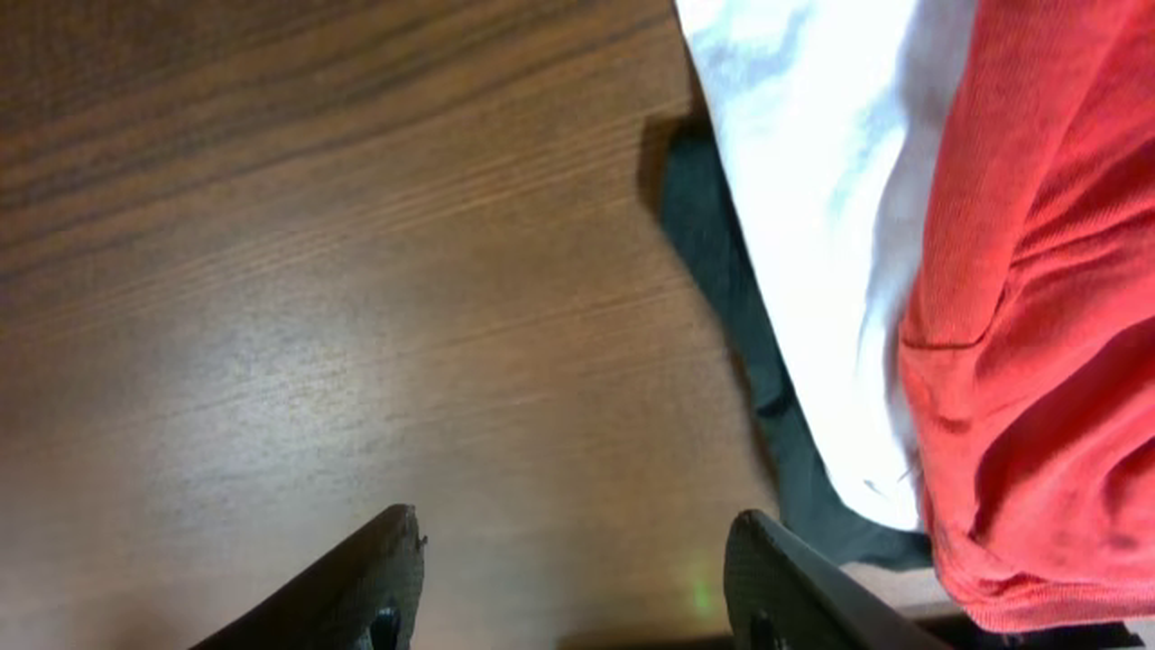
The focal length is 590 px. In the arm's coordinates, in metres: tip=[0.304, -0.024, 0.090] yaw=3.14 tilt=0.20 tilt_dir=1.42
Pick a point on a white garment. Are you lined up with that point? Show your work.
White garment: pixel (827, 73)
Spot straight below the gripper: (584, 243)
Offset right in the image: about 0.059 m
Offset up in the image: about 0.050 m
Image right, in the arm's axes = (cos(yaw), sin(yaw)) = (cos(3.14), sin(3.14)) = (-1.000, 0.002)
Image up, in the arm's axes = (-sin(yaw), cos(yaw)) = (-0.002, -1.000)
Move = offset right * image right + offset up * image up = 0.059 * (-1.000, 0.002) + 0.050 * (-0.002, -1.000) = (-0.059, -0.050) m
Goal = tip + move = (0.304, -0.024) + (-0.059, -0.050) = (0.245, -0.074) m
Length of the move = sqrt((-0.059)^2 + (-0.050)^2) = 0.077 m
Lined up (within 0.02 m)? 0.077 >= 0.02, so no
